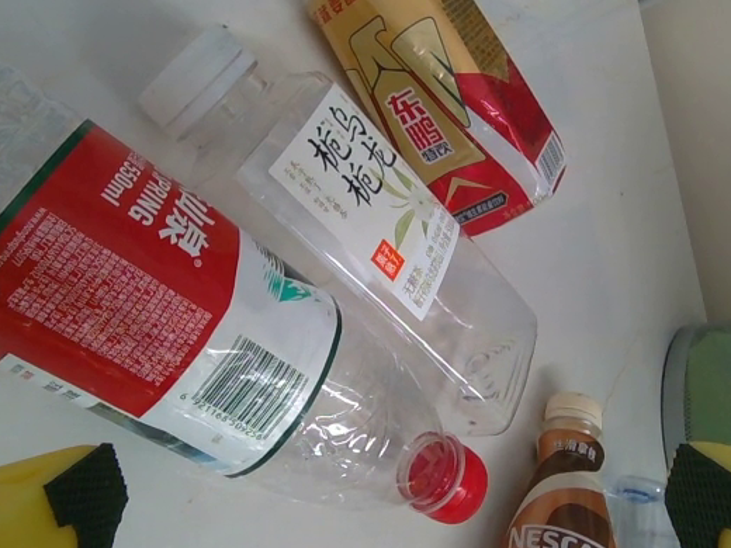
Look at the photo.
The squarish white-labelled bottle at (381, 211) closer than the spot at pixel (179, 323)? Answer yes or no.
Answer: No.
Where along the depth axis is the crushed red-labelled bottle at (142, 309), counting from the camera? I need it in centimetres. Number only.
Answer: 13.5
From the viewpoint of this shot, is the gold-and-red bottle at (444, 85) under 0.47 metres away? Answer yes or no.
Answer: Yes.
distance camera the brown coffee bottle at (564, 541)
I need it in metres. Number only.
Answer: 0.254
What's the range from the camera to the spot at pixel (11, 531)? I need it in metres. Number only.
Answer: 0.073
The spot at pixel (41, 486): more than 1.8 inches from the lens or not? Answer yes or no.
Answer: Yes.
